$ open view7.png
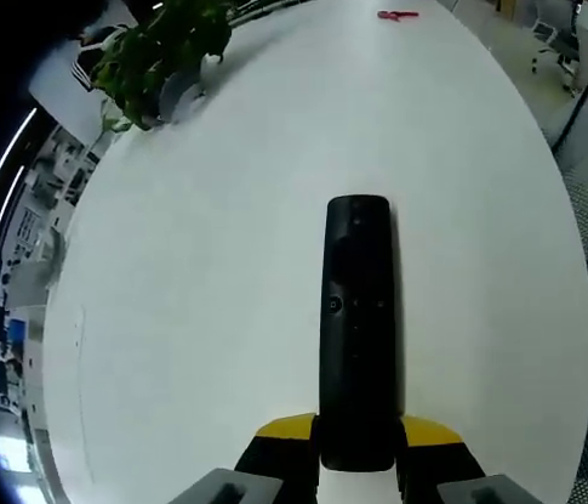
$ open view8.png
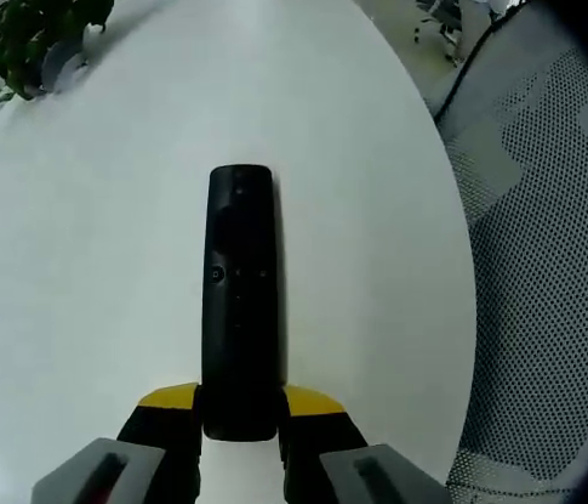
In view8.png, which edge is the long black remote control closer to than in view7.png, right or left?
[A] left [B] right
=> A
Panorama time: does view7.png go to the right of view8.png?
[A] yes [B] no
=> B
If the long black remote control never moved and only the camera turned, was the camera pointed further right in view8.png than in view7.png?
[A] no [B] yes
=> B
